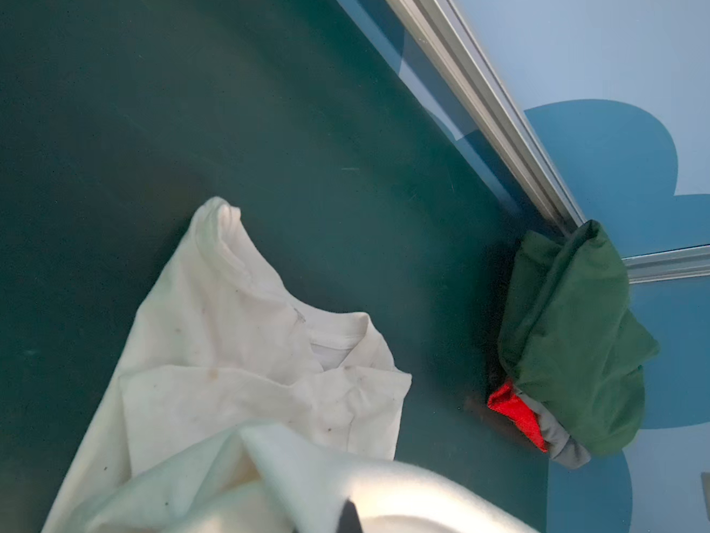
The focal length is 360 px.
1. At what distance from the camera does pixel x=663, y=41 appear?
15.2 inches.
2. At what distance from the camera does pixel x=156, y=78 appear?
8.7 inches.
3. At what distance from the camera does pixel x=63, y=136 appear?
7.1 inches.
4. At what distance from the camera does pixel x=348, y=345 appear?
12.0 inches.
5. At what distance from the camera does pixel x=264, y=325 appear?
9.7 inches.
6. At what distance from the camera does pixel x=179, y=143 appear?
8.9 inches.
